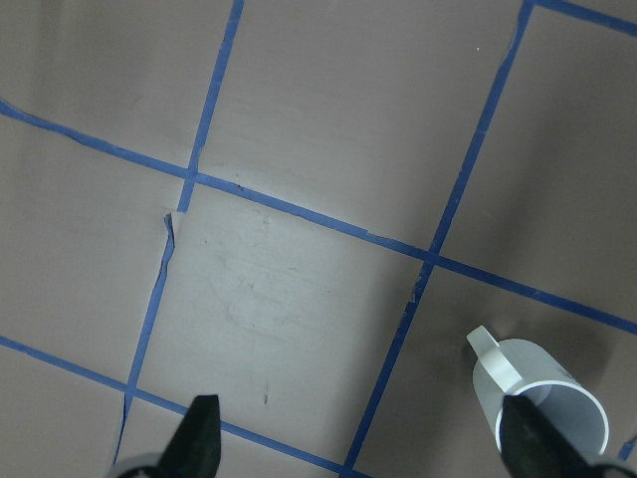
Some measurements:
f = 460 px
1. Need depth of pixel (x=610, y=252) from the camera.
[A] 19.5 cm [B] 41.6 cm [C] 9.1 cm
B
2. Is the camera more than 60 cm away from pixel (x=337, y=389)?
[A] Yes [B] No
B
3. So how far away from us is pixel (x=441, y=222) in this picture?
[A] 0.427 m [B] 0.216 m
A
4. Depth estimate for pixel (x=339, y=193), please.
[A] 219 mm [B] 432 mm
B
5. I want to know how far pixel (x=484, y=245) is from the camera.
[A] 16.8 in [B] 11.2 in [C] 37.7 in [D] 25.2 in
A
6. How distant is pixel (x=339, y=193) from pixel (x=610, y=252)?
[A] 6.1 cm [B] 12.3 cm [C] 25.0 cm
C
